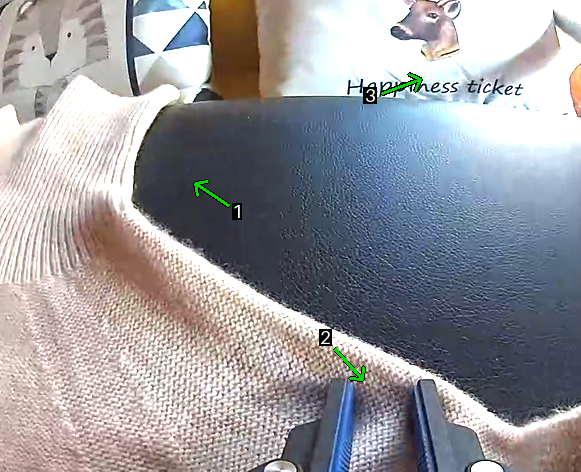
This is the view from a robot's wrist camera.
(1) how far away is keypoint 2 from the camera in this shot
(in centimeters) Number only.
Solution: 11.1
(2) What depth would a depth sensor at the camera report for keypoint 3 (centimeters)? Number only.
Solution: 52.7
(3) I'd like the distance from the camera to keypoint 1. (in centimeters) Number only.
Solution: 19.6
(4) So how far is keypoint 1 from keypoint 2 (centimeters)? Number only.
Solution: 12.8
